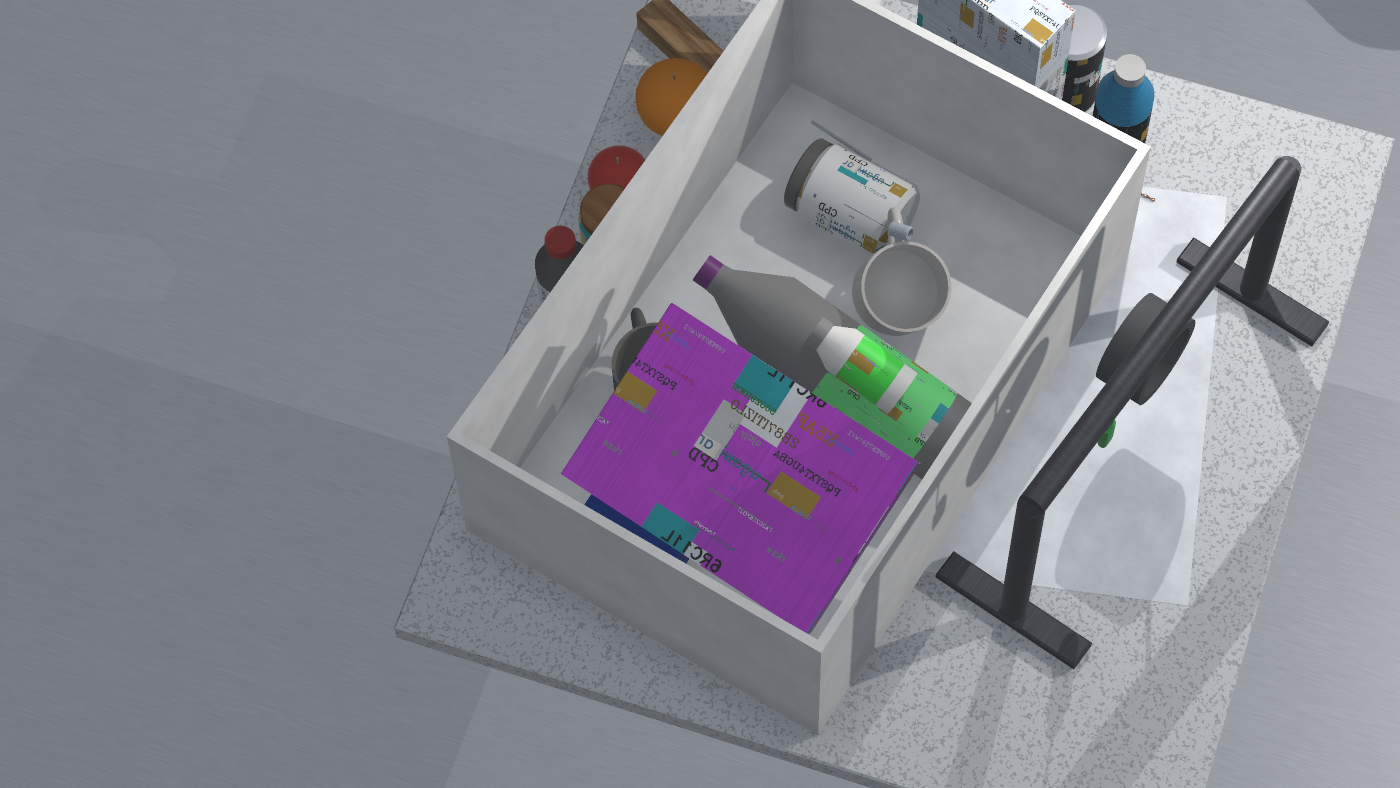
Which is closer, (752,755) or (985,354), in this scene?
(985,354)

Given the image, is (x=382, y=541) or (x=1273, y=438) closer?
(x=1273, y=438)

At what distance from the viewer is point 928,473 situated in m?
3.088

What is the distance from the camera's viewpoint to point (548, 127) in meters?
4.219

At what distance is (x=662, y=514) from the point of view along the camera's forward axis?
3183mm

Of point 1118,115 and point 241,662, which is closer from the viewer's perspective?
point 1118,115

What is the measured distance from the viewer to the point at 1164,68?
423.7cm

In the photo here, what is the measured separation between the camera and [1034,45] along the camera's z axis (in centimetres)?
327.5

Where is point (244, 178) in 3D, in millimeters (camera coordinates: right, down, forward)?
(-561, -265, 4197)

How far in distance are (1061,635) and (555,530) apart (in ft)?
1.626

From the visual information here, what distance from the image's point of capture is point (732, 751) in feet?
12.701

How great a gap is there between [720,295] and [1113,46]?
1151 mm

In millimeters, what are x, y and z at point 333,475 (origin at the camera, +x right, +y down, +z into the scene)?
(-433, 96, 4026)

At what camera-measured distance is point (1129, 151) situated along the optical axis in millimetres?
3236

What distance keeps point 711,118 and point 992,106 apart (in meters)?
0.274

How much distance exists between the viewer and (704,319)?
340.0 cm

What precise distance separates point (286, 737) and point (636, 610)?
0.810 metres
